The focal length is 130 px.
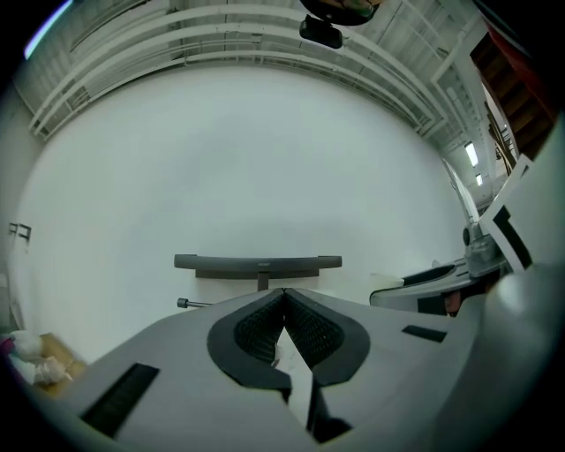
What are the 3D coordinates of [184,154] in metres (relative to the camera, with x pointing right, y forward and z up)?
(-0.331, 0.357, 0.233)

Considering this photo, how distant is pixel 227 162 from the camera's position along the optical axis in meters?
0.38

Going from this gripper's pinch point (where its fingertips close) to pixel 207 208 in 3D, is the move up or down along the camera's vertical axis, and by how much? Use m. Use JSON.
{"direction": "up", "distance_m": 0.094}

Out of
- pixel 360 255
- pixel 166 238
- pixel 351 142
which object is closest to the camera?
pixel 166 238

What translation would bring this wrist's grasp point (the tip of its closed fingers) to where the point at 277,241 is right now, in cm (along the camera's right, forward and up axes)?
(-2.2, 22.0, 1.1)

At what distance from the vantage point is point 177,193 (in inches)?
12.23

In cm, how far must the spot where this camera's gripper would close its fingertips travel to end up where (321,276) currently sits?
24.6

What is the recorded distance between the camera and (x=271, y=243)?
1.067 ft

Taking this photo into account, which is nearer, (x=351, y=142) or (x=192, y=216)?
(x=192, y=216)

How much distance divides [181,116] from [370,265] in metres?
0.97

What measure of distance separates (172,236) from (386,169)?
2.841ft

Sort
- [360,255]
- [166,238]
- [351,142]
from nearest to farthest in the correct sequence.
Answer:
[166,238] → [360,255] → [351,142]

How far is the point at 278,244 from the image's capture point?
328 mm

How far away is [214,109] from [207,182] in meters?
0.45

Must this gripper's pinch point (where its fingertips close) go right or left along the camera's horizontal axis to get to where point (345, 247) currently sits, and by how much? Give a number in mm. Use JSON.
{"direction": "right", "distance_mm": 172}

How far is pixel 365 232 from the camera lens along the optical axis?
395mm

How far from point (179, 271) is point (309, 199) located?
0.39 meters

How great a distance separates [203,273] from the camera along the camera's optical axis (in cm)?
26.2

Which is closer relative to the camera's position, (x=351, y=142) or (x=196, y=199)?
(x=196, y=199)

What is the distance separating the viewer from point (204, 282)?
0.26m

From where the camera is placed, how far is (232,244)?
0.30m

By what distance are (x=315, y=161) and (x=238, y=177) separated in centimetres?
27.7

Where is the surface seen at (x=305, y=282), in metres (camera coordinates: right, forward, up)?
(0.055, 0.311, -0.142)

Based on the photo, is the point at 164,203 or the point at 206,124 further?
the point at 206,124

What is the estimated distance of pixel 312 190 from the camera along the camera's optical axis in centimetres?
40.2

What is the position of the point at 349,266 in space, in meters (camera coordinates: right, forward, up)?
(0.186, 0.348, -0.118)

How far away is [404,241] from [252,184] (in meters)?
0.60
